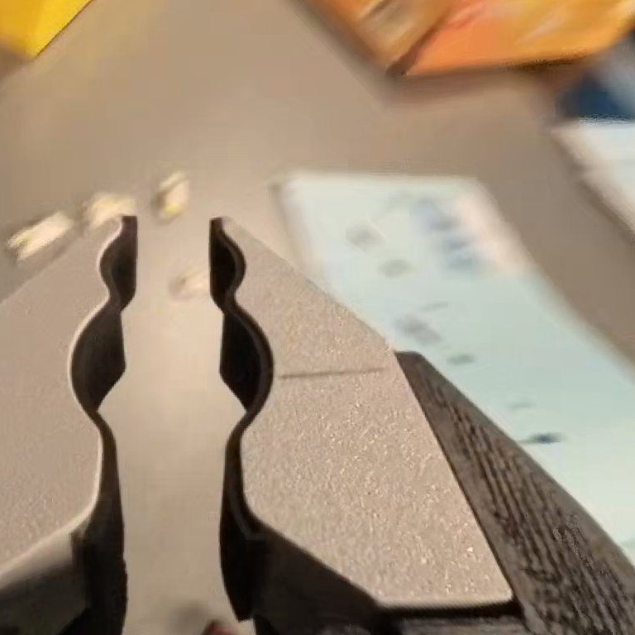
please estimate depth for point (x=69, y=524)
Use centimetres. 6.8 centimetres
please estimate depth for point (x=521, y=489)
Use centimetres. 8.3 centimetres
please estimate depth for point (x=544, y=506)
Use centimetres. 8.1 centimetres
